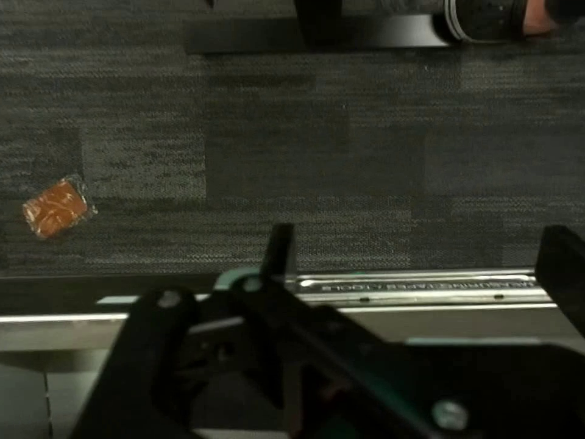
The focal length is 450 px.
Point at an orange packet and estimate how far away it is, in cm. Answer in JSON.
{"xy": [57, 207], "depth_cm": 119.7}
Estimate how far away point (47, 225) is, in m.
1.201
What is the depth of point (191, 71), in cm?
116.9
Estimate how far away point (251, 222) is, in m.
1.192
